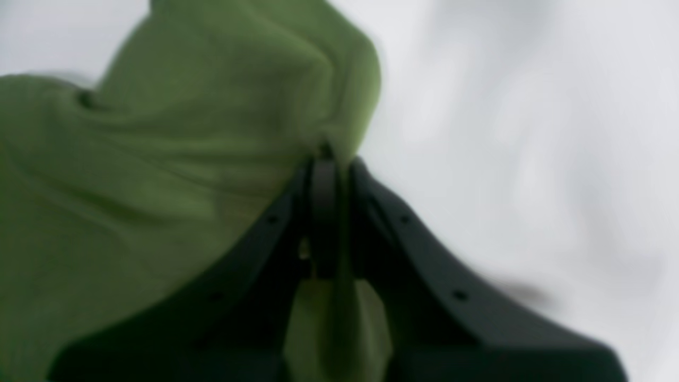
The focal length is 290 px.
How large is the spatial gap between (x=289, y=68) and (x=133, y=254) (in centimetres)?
12.4

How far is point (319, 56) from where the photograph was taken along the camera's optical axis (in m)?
0.128

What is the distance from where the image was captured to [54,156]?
15.7cm

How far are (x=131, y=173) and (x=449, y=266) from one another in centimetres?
15.9

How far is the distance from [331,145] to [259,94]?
46 mm

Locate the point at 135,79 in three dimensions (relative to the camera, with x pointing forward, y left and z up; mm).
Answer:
(150, 107, 58)

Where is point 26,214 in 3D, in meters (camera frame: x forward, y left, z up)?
(0.160, 0.176, -0.013)

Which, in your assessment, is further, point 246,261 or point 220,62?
point 220,62

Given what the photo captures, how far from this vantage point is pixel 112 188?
0.493 ft

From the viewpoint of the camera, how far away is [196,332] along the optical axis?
4.9 cm

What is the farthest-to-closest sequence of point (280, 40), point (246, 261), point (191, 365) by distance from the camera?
point (280, 40) → point (246, 261) → point (191, 365)

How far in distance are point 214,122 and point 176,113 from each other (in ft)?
0.069

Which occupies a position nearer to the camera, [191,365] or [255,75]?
[191,365]

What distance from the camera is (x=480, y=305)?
0.055 metres

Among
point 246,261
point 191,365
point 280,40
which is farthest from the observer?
point 280,40

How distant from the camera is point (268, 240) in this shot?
77 millimetres

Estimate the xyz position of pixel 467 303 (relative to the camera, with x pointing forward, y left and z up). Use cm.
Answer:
(5.6, -2.4, -2.1)

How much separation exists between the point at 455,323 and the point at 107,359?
0.054 meters

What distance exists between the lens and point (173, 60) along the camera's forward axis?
0.483 ft

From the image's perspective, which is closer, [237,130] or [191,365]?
[191,365]

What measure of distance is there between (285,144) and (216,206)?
0.049 metres

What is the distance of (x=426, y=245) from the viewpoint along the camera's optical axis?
0.073m

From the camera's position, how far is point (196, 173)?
5.77 inches
